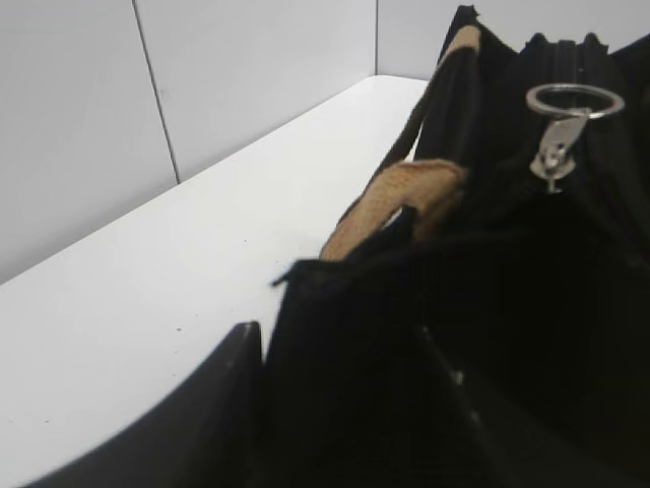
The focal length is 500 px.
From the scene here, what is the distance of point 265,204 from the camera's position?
50.6cm

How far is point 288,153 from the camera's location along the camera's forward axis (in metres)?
0.607

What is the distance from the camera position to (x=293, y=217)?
0.481m

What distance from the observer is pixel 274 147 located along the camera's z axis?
0.625m

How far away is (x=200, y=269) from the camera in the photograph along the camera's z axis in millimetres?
422

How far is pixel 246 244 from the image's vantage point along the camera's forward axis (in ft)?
1.477

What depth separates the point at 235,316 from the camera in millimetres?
371

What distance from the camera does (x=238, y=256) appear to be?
435 millimetres

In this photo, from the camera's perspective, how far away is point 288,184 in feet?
1.769
